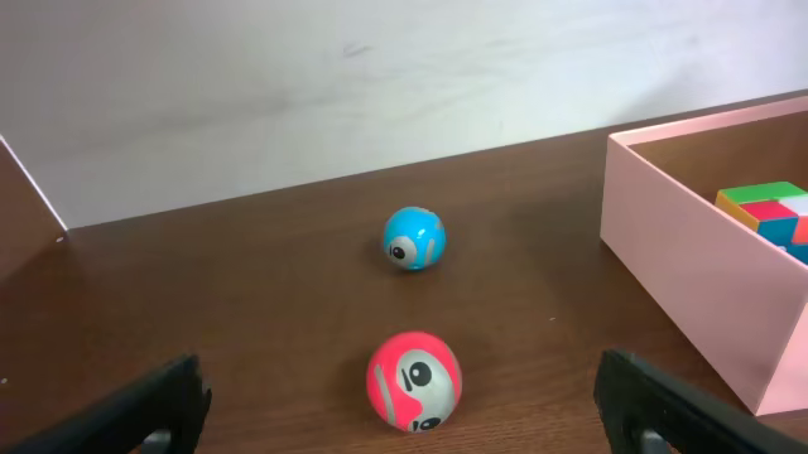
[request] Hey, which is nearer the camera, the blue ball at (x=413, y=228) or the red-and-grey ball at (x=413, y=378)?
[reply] The red-and-grey ball, I think.
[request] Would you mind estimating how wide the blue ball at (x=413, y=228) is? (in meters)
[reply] 0.058 m, roughly.
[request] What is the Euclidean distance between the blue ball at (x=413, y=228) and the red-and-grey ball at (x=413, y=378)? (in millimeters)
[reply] Around 165 mm.
